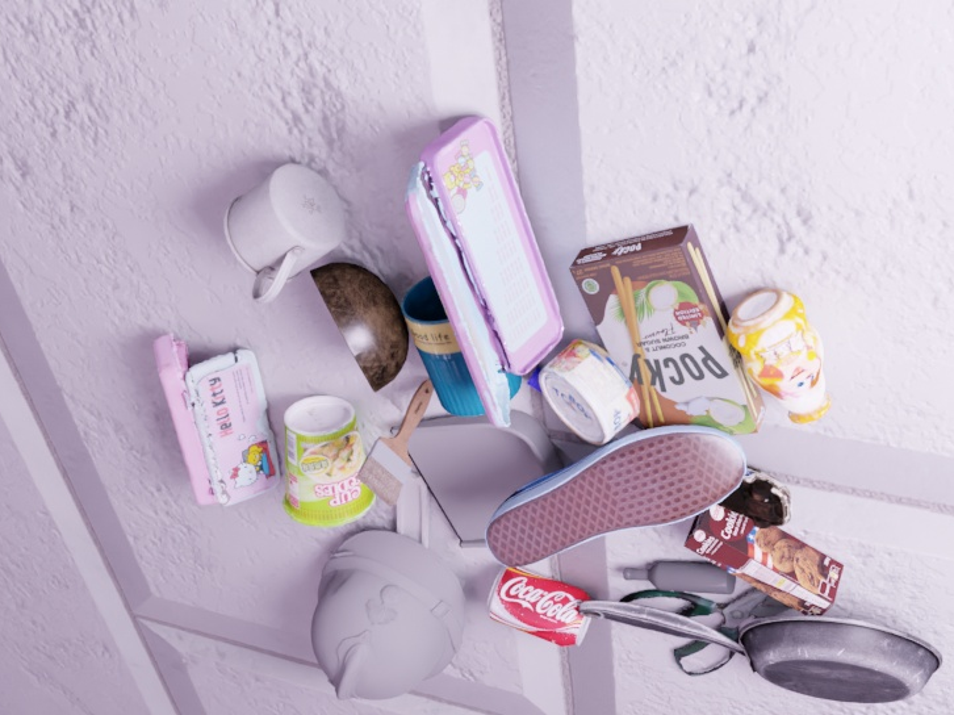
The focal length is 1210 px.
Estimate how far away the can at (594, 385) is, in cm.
104.0
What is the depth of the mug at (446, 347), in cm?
106.5
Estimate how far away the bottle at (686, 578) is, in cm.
119.6
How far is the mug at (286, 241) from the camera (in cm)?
103.0
